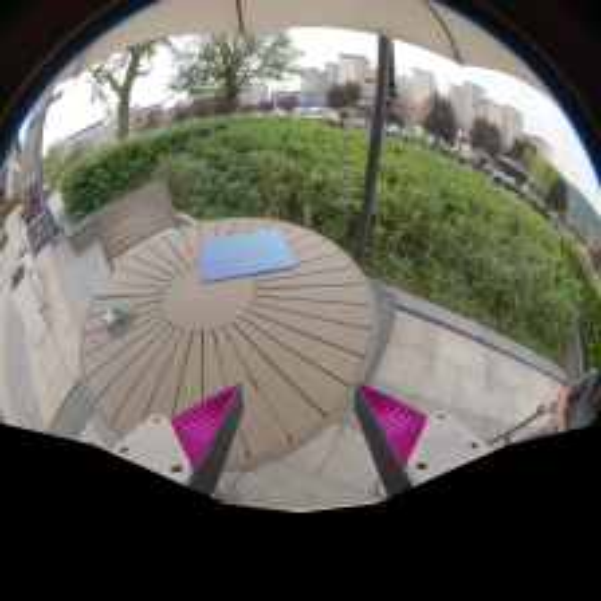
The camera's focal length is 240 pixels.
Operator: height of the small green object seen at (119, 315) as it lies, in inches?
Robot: 1.1
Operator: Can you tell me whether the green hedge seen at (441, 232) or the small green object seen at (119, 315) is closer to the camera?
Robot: small green object
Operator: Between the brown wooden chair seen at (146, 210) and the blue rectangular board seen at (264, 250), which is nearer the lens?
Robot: blue rectangular board
